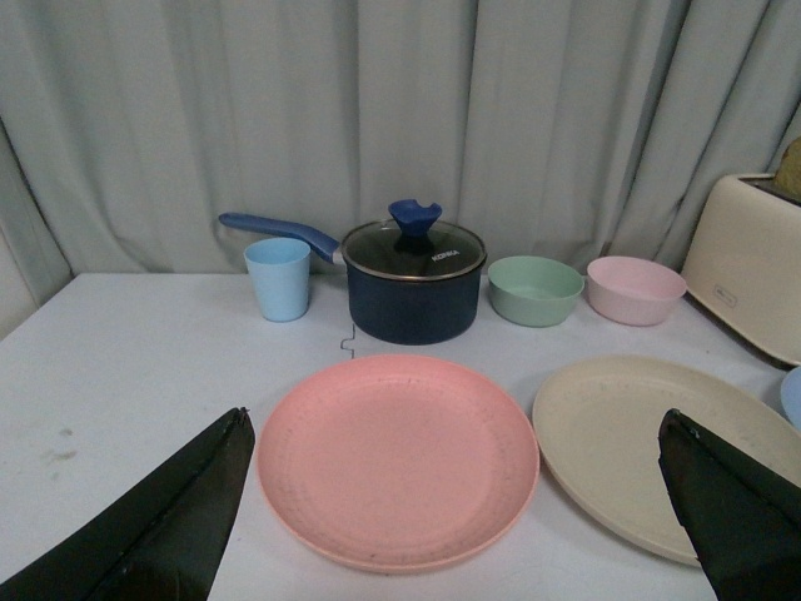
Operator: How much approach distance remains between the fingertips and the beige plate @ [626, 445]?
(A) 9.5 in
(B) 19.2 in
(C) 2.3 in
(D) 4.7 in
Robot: (A) 9.5 in
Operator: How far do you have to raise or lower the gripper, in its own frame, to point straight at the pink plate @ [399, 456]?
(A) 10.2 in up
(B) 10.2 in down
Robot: (B) 10.2 in down
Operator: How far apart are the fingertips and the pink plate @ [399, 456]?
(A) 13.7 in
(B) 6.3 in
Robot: (A) 13.7 in
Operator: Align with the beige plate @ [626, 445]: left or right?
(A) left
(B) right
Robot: (B) right
